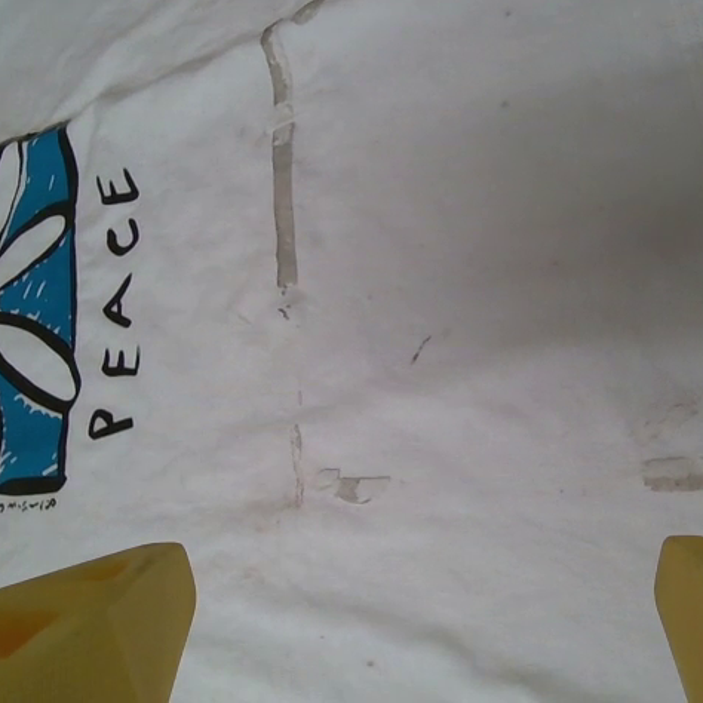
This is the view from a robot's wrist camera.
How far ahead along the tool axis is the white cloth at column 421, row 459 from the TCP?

10.0 centimeters

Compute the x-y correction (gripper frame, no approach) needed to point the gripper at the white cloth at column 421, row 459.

right by 0.1 centimeters / down by 5.1 centimeters

